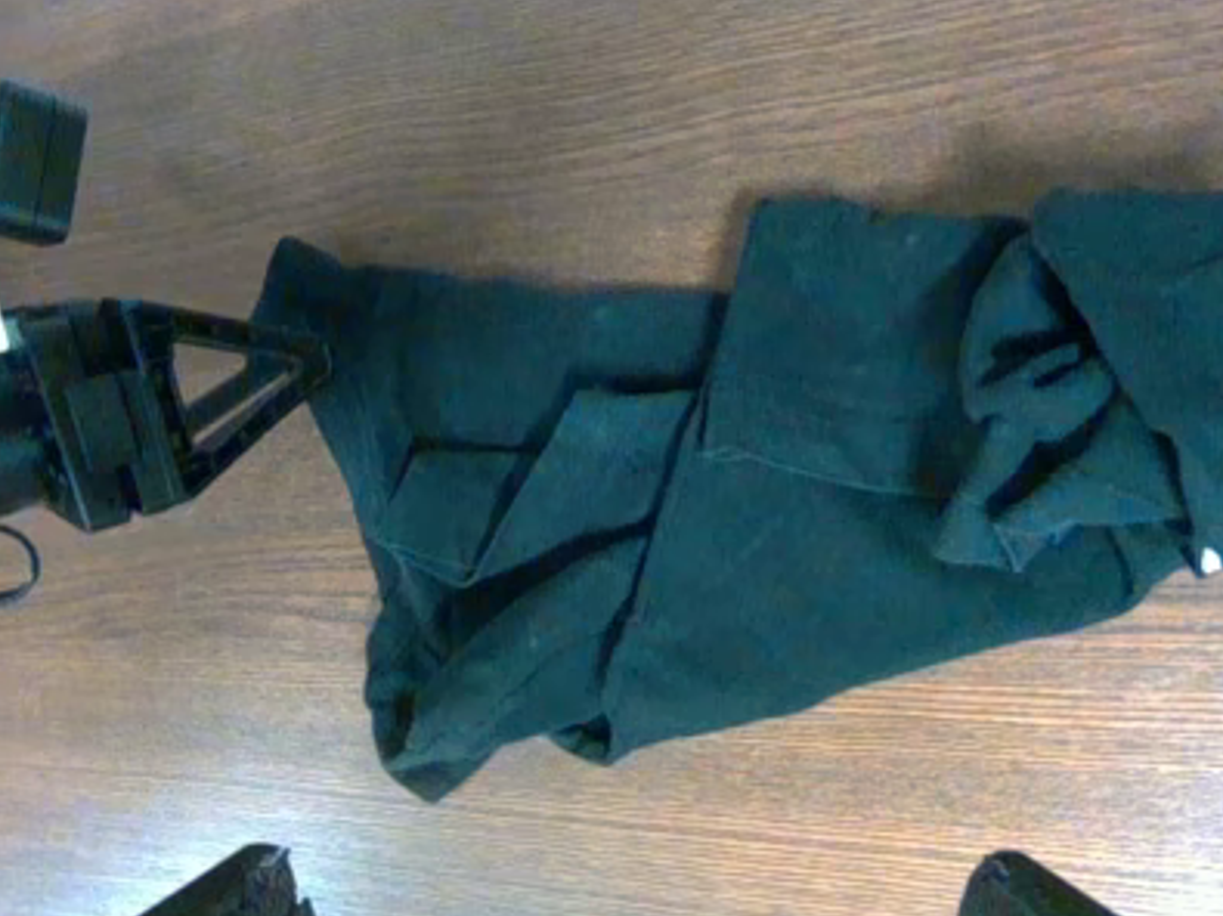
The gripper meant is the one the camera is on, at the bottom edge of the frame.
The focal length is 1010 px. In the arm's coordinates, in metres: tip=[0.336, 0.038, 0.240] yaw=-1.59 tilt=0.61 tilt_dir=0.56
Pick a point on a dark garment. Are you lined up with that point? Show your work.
Dark garment: pixel (722, 505)
Where the gripper would land if lowered vertically: (908, 695)
Offset right in the image ≈ -0.055 m
Offset up in the image ≈ 0.061 m
Image right, in the arm's axes = (cos(yaw), sin(yaw)) = (cos(-1.59), sin(-1.59)) = (-0.019, -1.000)
Image up, in the arm's axes = (-sin(yaw), cos(yaw)) = (1.000, -0.019)
Move = offset right × image right + offset up × image up = -0.055 × (-0.019, -1.000) + 0.061 × (1.000, -0.019) = (0.062, 0.054) m
Goal = tip + move = (0.336, 0.038) + (0.062, 0.054) = (0.398, 0.092) m
Distance to move = √(0.062² + 0.054²) = 0.082 m
Lined up (within 0.02 m)? 0.082 ≥ 0.02, so no
